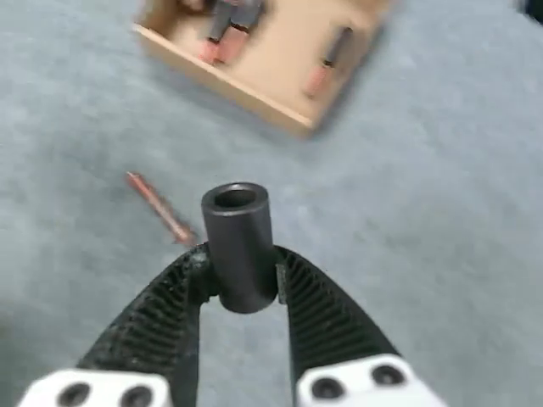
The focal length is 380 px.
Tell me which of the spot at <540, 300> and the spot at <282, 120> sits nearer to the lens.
the spot at <282, 120>

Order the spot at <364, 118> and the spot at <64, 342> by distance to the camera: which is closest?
the spot at <64, 342>

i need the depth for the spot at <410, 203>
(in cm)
34.6 cm

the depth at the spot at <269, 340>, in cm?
31.4 cm

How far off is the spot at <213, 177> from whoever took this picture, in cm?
31.5 cm

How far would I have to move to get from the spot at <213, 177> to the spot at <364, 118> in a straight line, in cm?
14.4 cm

